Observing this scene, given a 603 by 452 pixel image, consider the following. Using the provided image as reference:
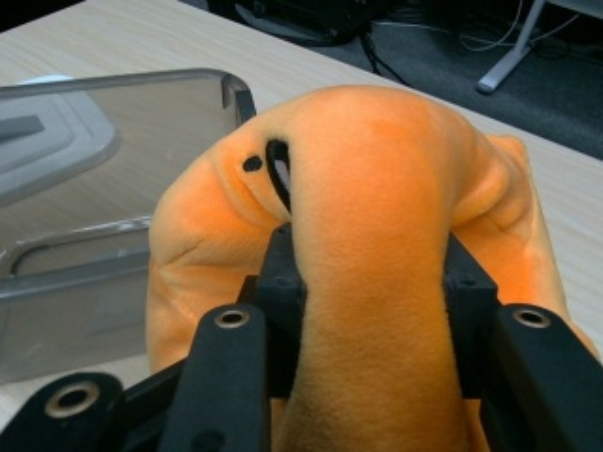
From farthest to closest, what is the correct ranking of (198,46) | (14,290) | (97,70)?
1. (198,46)
2. (97,70)
3. (14,290)

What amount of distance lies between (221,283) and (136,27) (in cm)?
60.7

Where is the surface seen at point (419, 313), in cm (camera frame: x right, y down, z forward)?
(2.2, 1.6, 7.4)

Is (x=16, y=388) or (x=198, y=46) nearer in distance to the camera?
(x=16, y=388)

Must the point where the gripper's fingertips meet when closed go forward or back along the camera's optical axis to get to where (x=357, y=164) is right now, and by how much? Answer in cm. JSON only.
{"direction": "back", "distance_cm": 3.1}

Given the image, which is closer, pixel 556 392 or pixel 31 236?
pixel 556 392

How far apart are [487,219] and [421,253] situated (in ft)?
0.183

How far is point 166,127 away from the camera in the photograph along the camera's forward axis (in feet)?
1.016

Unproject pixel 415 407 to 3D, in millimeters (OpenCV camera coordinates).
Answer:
(20, 32, 71)

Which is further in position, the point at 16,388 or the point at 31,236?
the point at 31,236

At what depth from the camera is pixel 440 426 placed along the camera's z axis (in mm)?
72

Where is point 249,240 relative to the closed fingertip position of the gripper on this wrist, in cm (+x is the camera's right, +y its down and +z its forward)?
(-2.9, -0.3, 0.2)

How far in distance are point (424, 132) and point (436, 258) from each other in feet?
0.092

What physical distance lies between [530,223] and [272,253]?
3.57 inches

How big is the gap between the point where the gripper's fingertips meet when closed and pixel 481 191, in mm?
39

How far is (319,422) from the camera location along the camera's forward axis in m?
0.072

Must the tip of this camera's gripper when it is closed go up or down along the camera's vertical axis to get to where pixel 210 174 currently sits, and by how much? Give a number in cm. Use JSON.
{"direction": "up", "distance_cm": 2.1}

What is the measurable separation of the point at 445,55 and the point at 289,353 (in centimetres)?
198.6

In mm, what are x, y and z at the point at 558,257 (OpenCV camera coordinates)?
(231, 28, 354)

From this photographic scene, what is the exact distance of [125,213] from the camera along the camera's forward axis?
37.5cm

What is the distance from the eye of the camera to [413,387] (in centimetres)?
7.2

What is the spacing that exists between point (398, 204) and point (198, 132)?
0.265 metres

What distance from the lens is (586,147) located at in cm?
142.0

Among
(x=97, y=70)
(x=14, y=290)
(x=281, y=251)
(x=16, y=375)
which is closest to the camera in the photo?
(x=281, y=251)

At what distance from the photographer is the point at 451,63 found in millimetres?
1743

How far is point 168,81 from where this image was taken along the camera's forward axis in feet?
0.926

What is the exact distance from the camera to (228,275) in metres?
0.117
